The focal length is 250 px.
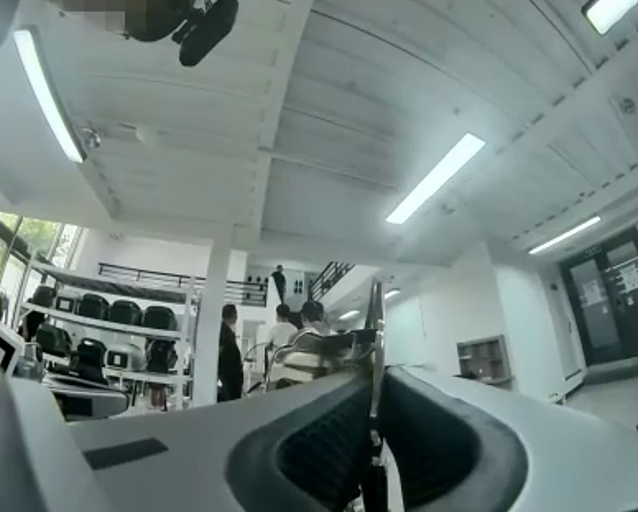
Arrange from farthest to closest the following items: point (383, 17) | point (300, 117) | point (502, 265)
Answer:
point (502, 265)
point (300, 117)
point (383, 17)

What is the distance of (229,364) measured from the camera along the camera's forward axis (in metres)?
3.069

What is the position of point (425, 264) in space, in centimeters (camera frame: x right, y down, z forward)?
(180.9, 15.6, 399.8)

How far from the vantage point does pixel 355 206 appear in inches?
114.31

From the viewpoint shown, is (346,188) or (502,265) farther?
(502,265)

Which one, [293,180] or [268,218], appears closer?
[293,180]

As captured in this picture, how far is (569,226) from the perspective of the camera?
96.14 inches

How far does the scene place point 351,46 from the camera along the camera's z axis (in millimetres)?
1281

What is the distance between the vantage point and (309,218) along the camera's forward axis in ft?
10.477

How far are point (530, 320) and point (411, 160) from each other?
3.163 m

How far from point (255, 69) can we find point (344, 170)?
1.107 metres

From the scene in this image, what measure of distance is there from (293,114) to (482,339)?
3.747m

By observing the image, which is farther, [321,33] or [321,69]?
[321,69]

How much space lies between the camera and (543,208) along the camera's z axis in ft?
8.282

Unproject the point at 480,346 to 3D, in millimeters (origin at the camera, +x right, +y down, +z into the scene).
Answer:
(2347, 1417, 3074)

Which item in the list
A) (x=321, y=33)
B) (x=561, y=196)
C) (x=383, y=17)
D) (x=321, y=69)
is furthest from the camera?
(x=561, y=196)

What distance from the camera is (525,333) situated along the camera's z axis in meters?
2.757

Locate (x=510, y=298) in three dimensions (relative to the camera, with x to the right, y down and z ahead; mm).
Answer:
(2810, 692, 2959)

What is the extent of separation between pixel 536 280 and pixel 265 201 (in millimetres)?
4577

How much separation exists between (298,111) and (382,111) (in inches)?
25.44

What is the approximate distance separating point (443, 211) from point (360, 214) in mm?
1090

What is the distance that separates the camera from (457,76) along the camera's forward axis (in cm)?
130.9

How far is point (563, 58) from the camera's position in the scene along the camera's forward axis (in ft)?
2.949
